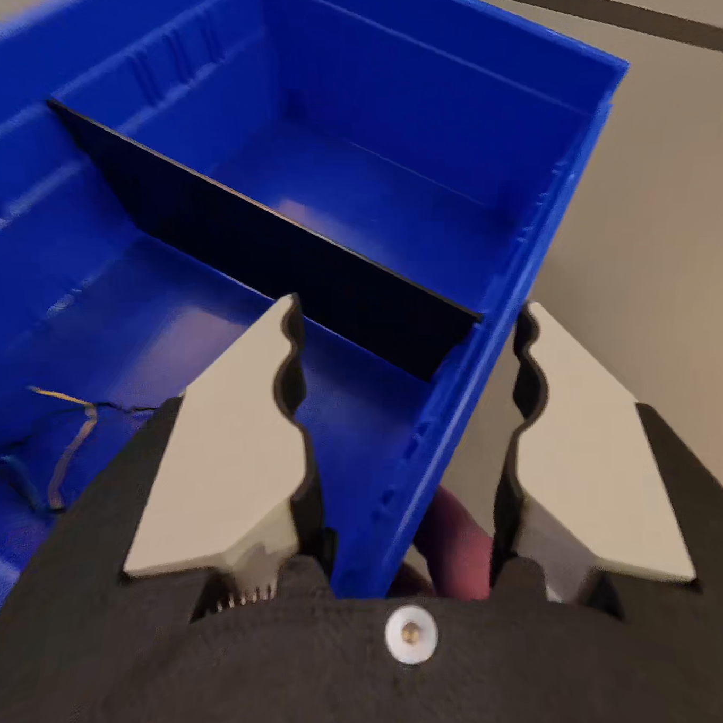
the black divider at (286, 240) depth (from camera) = 175 millimetres
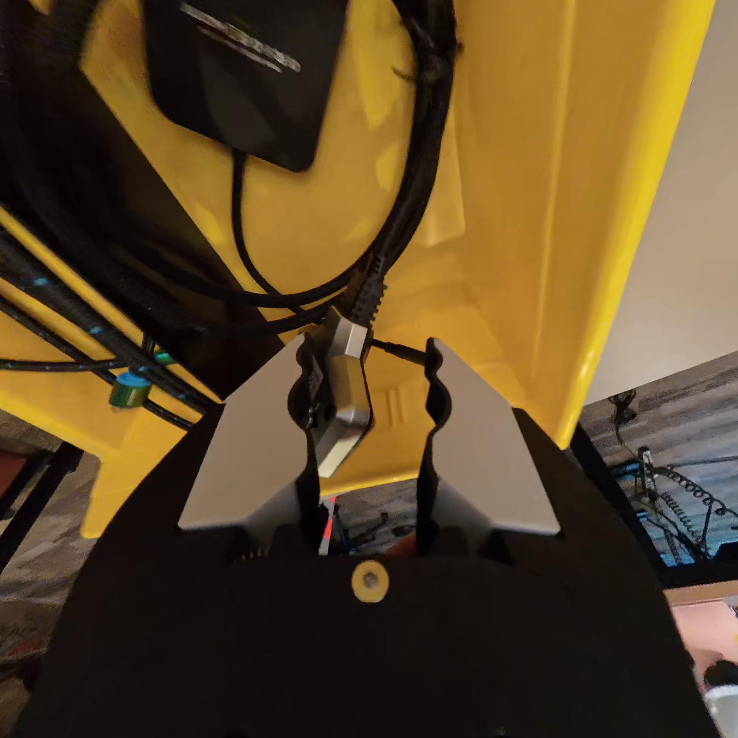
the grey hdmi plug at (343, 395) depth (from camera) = 120 millimetres
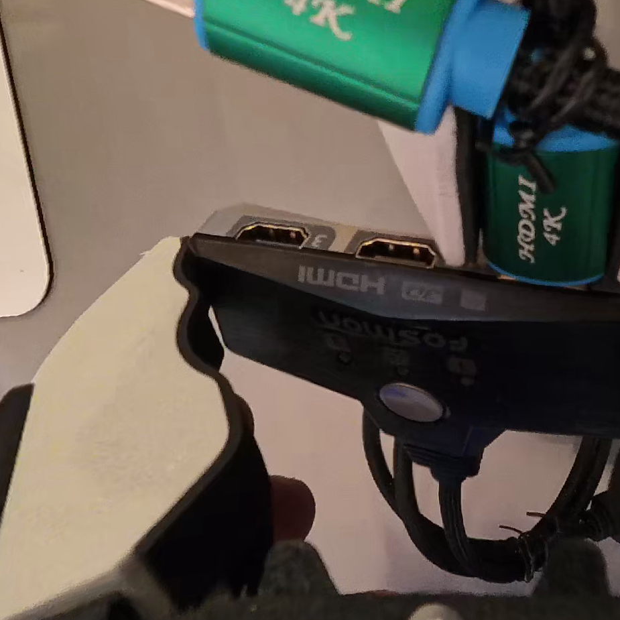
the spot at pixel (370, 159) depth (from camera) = 269 millimetres
